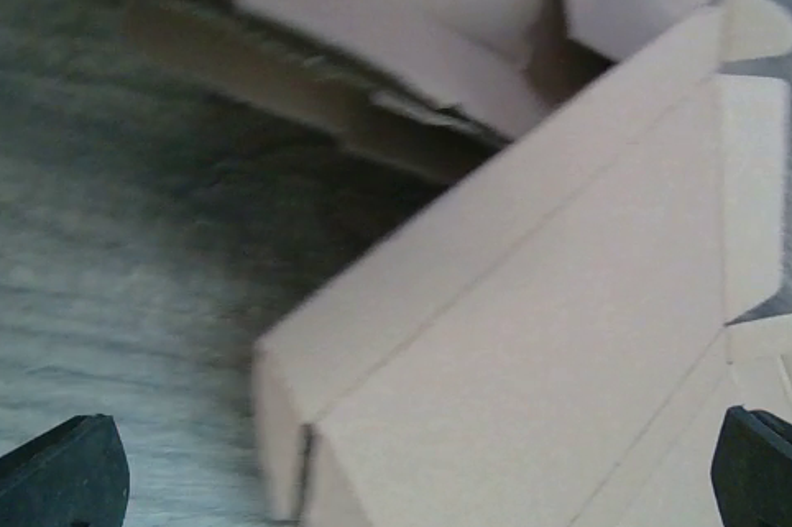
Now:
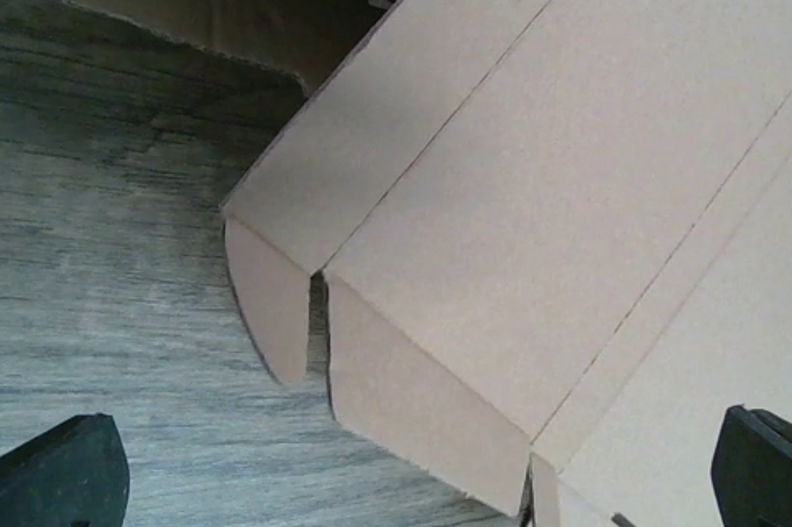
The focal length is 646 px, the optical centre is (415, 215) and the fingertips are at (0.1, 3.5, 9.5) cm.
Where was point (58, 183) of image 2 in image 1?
[137, 209]
